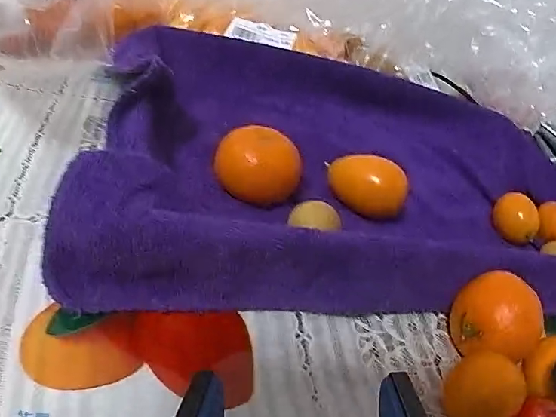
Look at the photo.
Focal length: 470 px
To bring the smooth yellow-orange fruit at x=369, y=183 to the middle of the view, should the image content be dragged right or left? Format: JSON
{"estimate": "left"}

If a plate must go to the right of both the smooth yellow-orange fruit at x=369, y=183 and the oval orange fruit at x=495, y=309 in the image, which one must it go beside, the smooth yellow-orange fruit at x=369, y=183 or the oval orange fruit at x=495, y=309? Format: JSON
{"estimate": "the oval orange fruit"}

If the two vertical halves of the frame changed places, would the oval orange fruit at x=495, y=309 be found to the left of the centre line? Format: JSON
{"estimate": "yes"}

